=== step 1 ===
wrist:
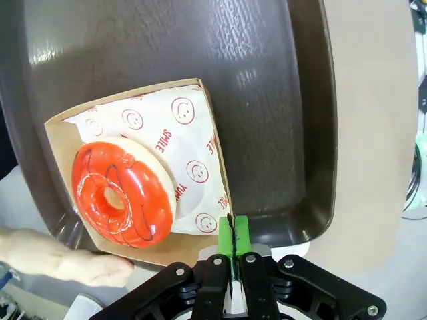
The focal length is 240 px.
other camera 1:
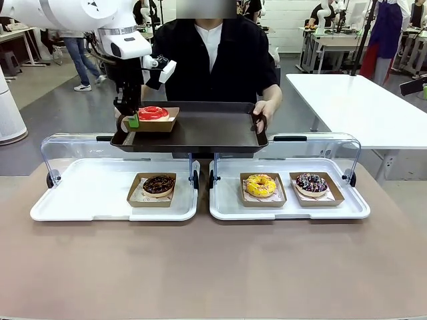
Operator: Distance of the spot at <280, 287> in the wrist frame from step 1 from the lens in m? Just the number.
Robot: 0.098
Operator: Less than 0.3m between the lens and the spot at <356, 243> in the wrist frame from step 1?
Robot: no
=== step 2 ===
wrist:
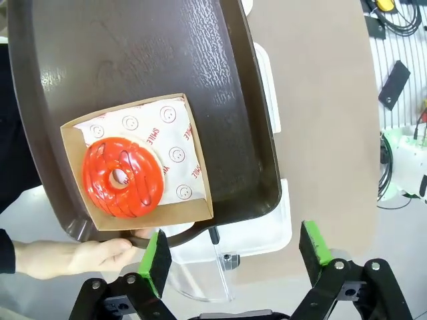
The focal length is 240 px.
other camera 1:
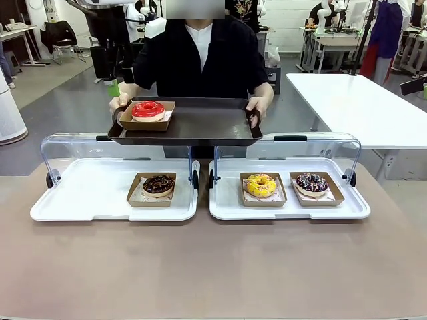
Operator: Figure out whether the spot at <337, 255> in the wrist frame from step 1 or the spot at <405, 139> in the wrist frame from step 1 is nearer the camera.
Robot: spot at <405, 139> in the wrist frame from step 1
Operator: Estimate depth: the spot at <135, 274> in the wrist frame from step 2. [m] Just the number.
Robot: 0.096
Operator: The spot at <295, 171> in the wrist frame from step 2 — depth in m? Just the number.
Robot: 0.494
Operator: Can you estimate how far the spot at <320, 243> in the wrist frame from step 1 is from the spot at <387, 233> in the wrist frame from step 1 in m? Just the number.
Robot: 0.178
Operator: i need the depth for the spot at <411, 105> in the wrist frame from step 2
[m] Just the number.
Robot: 0.556
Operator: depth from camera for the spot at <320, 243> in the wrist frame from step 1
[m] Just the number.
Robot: 0.478
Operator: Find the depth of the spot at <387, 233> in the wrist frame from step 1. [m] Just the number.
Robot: 0.452
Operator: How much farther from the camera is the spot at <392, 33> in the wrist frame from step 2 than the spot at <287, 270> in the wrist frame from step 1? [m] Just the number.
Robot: 0.392
